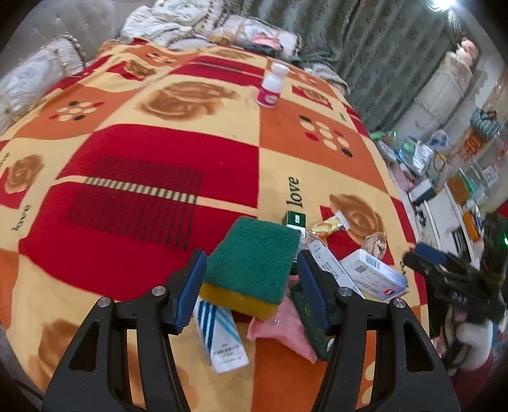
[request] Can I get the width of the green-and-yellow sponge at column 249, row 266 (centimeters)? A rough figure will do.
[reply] 6 centimeters
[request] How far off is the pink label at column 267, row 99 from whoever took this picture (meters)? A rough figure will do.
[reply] 0.39 meters
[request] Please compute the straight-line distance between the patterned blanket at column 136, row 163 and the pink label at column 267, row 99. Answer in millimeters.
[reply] 310 millimeters
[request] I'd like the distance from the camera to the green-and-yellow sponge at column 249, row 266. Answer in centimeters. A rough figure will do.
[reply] 14 centimeters
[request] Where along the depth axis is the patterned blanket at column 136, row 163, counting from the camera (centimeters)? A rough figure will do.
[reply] 22 centimeters
